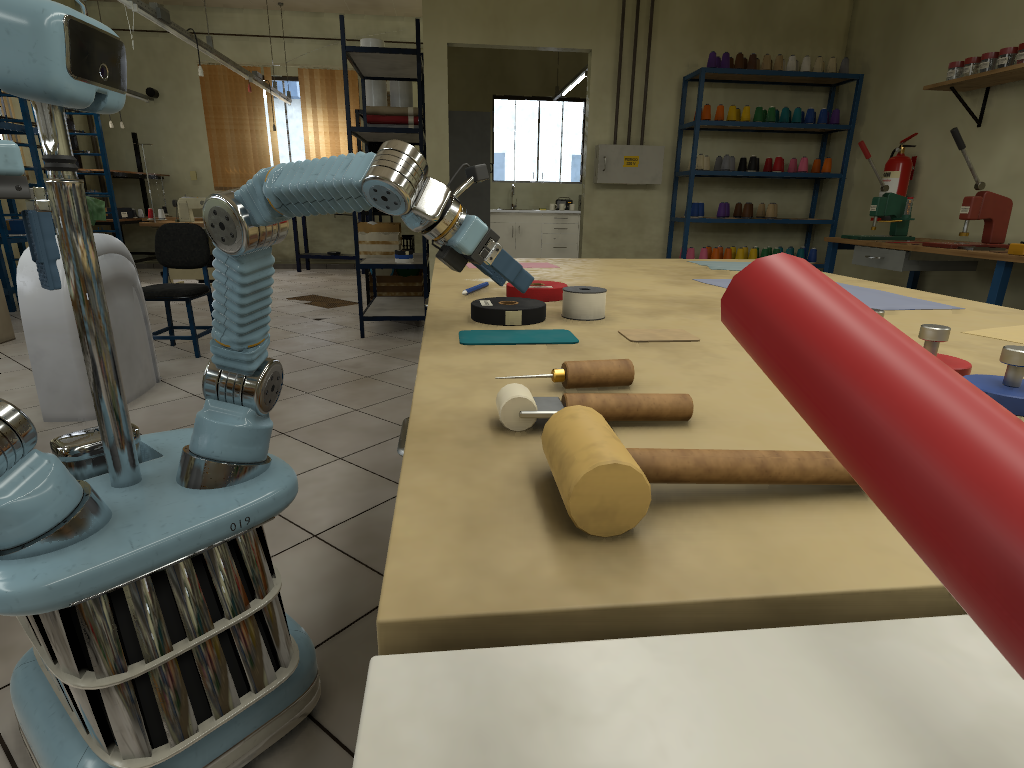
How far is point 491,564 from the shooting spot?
0.299m

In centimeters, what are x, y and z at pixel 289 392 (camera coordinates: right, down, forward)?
(-124.4, 4.8, 321.9)

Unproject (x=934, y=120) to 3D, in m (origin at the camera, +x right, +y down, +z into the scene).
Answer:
(2.524, -1.574, 3.439)

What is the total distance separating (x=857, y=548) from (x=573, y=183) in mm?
9167

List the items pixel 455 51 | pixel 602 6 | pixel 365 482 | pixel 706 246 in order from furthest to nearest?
pixel 455 51
pixel 706 246
pixel 602 6
pixel 365 482

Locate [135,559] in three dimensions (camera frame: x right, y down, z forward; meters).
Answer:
(-0.585, 0.273, 0.894)

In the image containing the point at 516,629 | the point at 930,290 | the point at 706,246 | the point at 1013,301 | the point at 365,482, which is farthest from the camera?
the point at 706,246

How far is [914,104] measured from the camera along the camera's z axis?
11.753 feet

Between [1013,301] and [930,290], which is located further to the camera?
[930,290]

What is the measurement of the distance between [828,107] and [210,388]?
15.673 ft

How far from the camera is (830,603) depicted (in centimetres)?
28.4

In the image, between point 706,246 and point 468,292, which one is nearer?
point 468,292

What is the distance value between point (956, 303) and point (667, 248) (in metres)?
3.457

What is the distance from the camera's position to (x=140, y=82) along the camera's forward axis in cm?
781.0

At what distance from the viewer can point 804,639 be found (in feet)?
0.822

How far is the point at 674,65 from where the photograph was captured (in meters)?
4.089

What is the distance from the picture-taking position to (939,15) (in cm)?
339.0

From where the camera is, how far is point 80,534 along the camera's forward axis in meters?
0.892

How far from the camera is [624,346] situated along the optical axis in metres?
0.755

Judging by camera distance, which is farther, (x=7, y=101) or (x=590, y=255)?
(x=7, y=101)

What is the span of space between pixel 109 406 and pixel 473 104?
8396mm

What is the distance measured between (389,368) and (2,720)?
8.687 ft

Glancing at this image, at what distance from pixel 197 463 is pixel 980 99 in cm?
413.0
